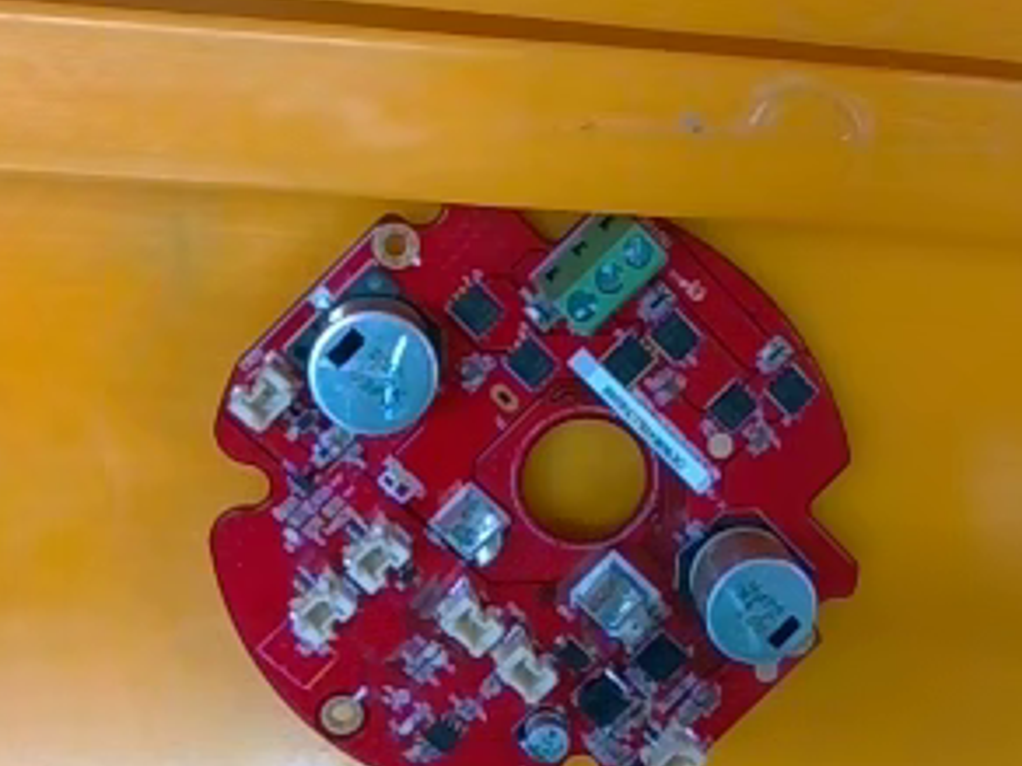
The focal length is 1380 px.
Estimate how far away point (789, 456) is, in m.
0.206
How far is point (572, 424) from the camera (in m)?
0.200
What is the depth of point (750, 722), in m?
0.230
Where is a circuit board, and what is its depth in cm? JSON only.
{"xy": [397, 568], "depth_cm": 19.7}
